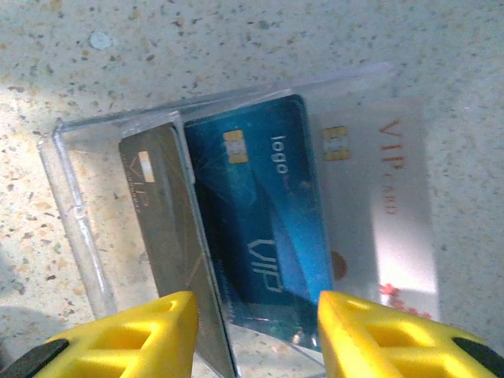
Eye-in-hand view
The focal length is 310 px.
1. If you stood beside the camera facing the same way as the lens, which side is the white card near (385, 196) on, left or right?
Right.
2. With a horizontal ruler's zero at the left edge of the photo, which has the smaller reading, the white card near (385, 196) or the blue card near (259, 220)?
The blue card.
3. After rotating the image 360 degrees, is the blue card near (259, 220) on the right or left of the dark grey card near (157, 213)?
Right.
